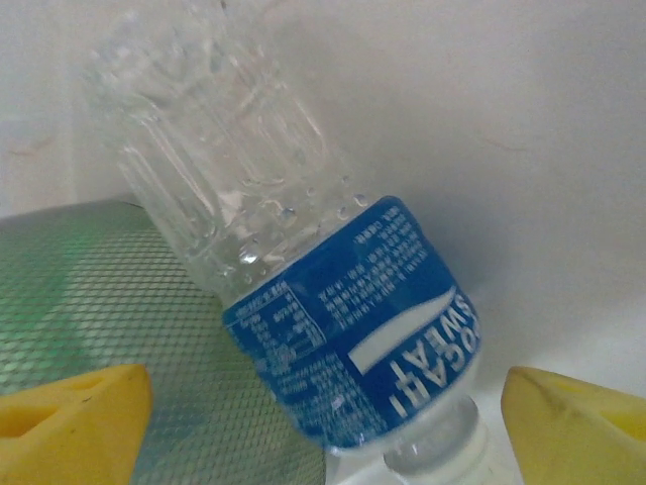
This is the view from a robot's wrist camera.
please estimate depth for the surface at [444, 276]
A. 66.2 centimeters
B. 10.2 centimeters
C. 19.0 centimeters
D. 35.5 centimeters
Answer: B
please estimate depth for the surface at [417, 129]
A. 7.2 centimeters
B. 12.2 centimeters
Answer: B
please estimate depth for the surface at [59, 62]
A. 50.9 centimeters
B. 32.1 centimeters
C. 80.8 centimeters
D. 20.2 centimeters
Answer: D
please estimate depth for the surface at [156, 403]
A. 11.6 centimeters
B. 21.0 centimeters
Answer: A
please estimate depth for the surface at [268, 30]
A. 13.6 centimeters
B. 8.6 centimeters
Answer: A
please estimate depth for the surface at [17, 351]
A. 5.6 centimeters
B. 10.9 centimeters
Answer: B
